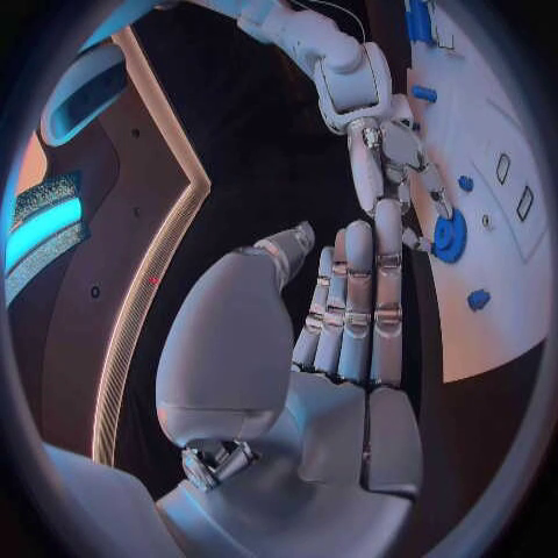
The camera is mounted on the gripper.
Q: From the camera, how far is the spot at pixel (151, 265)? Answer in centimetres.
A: 86.2cm
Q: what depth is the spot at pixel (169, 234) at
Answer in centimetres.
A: 95.1cm
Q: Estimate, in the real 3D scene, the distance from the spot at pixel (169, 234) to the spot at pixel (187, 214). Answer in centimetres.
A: 19.4cm
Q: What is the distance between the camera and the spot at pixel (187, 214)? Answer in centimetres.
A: 105.3cm
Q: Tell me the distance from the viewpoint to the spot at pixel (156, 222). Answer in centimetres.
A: 87.9cm
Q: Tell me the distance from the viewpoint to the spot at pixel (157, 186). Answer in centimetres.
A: 84.0cm
